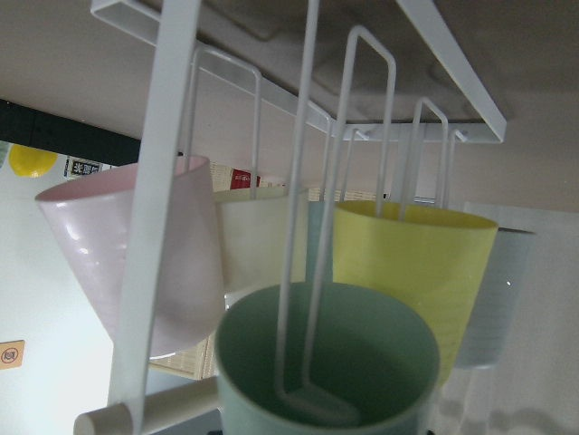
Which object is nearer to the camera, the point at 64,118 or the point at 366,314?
the point at 366,314

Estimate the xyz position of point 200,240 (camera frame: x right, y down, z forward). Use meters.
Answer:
(-0.040, 0.009, 0.189)

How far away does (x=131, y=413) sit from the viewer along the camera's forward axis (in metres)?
0.145

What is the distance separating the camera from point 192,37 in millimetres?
142

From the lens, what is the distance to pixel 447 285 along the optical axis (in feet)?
0.572

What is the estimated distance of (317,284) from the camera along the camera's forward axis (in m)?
0.174

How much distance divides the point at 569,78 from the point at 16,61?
375 mm

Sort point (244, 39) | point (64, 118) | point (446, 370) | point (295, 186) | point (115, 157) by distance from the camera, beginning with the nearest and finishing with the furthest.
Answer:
1. point (295, 186)
2. point (446, 370)
3. point (244, 39)
4. point (64, 118)
5. point (115, 157)

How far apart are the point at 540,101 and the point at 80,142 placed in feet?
1.781

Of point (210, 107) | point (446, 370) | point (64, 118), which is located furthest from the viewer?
point (64, 118)

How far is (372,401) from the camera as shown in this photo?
0.173m

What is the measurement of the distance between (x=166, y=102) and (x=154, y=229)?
0.044 m

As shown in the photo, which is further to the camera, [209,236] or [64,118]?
[64,118]

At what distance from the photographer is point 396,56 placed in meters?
0.213

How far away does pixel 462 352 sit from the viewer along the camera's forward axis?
233 mm

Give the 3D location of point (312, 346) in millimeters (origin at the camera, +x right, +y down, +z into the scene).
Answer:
(10, 54, 180)

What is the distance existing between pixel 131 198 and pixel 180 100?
44 millimetres

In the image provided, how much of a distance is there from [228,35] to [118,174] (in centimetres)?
9.4

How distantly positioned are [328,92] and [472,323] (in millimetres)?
171

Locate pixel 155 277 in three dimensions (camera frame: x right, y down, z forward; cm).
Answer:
(-4.6, 1.9, 14.2)

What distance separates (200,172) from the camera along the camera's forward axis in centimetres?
18.5

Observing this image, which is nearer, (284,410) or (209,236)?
(284,410)

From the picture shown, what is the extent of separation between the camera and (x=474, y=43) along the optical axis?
188mm
